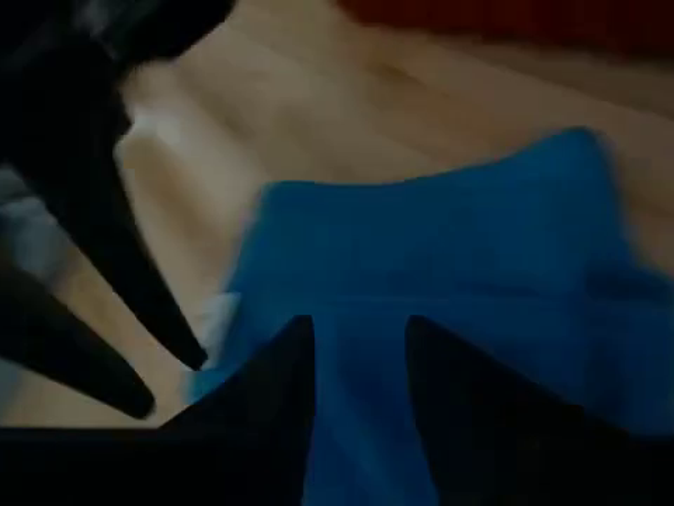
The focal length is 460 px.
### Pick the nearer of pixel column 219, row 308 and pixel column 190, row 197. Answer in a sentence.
For pixel column 219, row 308 versus pixel column 190, row 197, closer to the camera is pixel column 219, row 308.

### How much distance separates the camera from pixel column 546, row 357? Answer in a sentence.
From where the picture was taken, pixel column 546, row 357 is about 0.152 m away.

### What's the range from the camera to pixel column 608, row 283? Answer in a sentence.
The camera is separated from pixel column 608, row 283 by 0.155 m.

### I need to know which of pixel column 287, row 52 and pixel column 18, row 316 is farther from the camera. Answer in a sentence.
Between pixel column 287, row 52 and pixel column 18, row 316, the greater distance from the camera belongs to pixel column 287, row 52.

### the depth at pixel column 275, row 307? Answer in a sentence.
The distance from the camera to pixel column 275, row 307 is 0.216 m.

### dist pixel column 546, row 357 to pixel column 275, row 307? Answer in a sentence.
A string stretched from pixel column 546, row 357 to pixel column 275, row 307 would measure 0.117 m.

